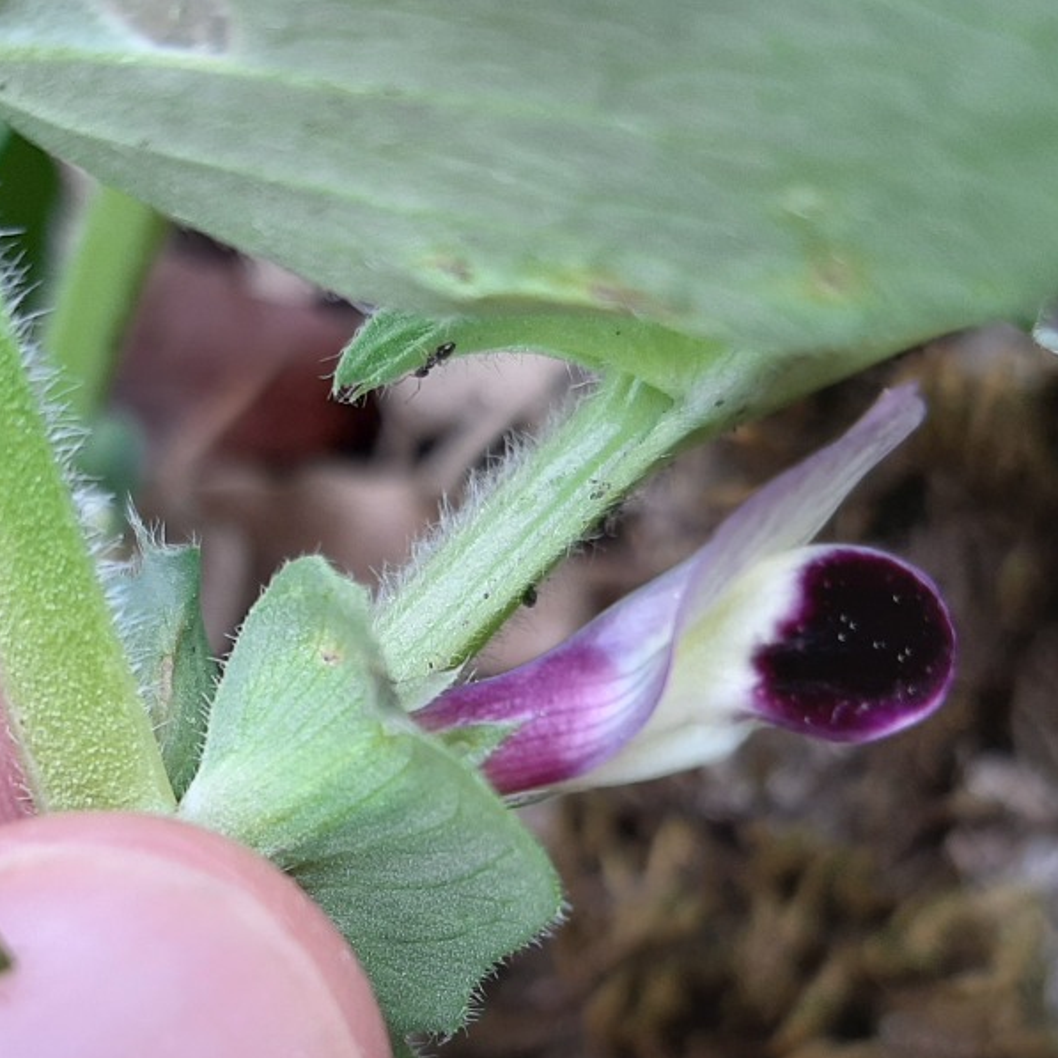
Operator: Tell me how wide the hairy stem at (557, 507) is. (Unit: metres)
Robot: 0.003 metres.
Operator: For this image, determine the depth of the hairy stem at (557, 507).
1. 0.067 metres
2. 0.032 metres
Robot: 1. 0.067 metres
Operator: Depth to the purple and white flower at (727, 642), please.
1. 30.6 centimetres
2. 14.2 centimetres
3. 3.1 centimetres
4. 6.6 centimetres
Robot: 4. 6.6 centimetres
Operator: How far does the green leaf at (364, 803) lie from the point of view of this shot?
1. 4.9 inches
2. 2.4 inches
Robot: 2. 2.4 inches
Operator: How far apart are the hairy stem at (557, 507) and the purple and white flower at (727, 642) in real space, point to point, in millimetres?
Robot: 6 millimetres.
